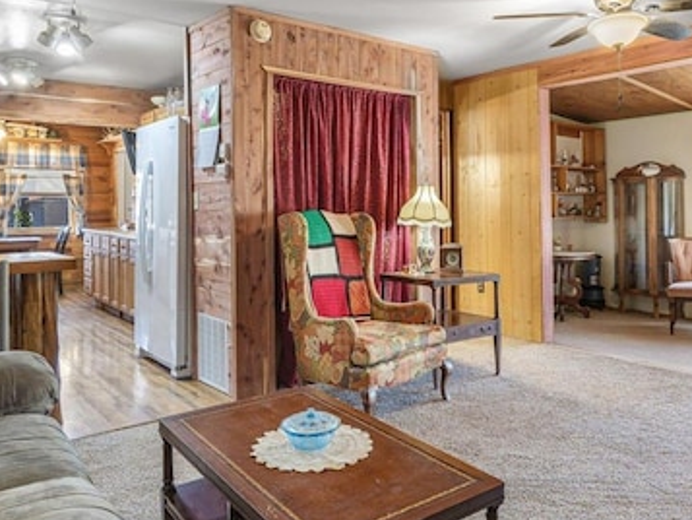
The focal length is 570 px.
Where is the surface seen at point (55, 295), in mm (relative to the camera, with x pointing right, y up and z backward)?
(-1470, -165, -3134)

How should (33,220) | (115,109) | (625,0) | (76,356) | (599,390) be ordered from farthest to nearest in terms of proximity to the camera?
(33,220) → (115,109) → (76,356) → (599,390) → (625,0)

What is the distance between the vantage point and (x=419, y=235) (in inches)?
163

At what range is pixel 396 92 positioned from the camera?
4415 mm

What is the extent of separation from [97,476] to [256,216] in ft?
5.58

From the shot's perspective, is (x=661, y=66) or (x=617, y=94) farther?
(x=617, y=94)

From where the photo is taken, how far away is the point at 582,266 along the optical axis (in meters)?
6.70

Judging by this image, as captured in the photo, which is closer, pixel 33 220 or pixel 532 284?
pixel 532 284

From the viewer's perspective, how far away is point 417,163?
462 cm

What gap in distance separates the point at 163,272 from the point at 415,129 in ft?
7.34

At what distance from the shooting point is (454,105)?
5.70m

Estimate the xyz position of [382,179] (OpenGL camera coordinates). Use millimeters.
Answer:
(301, 641, -4431)

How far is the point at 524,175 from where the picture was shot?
499cm

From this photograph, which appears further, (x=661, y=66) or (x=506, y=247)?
(x=506, y=247)

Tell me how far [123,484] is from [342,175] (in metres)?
2.40

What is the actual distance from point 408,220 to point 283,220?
2.97 feet

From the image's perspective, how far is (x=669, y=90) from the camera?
5347 mm

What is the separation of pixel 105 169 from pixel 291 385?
661 centimetres

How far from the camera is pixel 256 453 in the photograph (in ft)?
5.86

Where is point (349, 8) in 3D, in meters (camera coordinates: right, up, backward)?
(0.03, 1.65, -3.62)

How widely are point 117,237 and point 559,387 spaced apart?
4.73 metres

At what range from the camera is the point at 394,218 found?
454cm

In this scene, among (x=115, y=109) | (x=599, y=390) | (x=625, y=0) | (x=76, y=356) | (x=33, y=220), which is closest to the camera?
(x=625, y=0)
